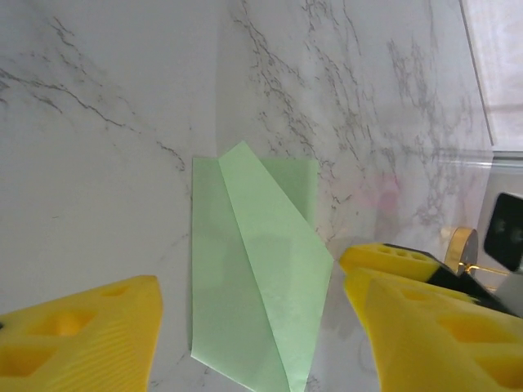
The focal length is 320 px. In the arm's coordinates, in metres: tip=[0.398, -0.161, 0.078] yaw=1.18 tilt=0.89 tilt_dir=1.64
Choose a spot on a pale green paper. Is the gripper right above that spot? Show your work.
Pale green paper: at (233, 340)
Where the gripper would land: (151, 244)
Error right in the picture ~ 0.047 m
Error up in the picture ~ -0.069 m
Picture right, in the arm's axes = (cos(yaw), sin(yaw)) = (cos(1.18), sin(1.18)) = (0.381, 0.925)
Picture up, in the arm's axes = (-sin(yaw), cos(yaw)) = (-0.925, 0.381)
Move = error right * picture right + error up * picture up = 0.047 * (0.381, 0.925) + (-0.069) * (-0.925, 0.381) = (0.082, 0.017) m
Goal = tip + move = (0.398, -0.161) + (0.082, 0.017) = (0.480, -0.144) m
Length of the move = sqrt(0.082**2 + 0.017**2) = 0.084 m
Lined up (within 0.02 m)? 0.084 >= 0.02, so no
